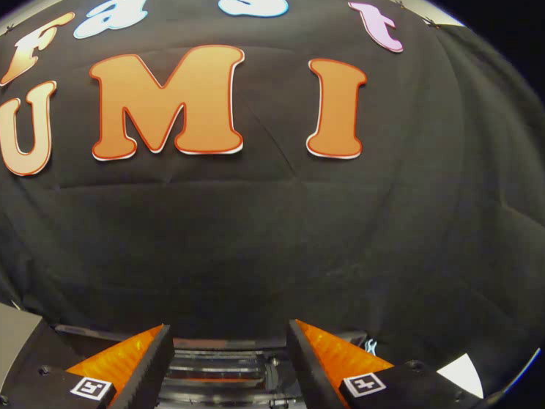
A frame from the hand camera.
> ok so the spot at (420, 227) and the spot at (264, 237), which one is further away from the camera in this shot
the spot at (420, 227)
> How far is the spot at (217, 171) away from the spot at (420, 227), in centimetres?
77.3 cm
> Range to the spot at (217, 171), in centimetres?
55.7 cm
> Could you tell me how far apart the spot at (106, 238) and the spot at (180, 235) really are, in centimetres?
22.6 cm
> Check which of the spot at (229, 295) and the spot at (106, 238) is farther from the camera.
the spot at (229, 295)
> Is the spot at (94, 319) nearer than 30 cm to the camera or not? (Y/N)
N
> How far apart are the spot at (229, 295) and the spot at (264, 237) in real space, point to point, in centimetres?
25.3 cm
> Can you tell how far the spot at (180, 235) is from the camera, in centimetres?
58.8 cm
